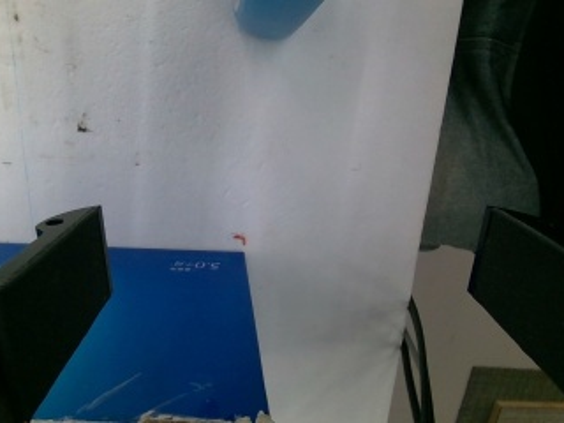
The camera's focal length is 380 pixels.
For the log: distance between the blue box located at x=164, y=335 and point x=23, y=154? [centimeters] 17.0 centimeters
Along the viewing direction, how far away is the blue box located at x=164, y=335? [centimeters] 18.2 centimeters
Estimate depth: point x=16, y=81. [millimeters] 237 millimeters
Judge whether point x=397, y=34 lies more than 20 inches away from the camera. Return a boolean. False
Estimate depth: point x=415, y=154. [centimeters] 29.5 centimeters
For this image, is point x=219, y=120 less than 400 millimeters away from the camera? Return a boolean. True
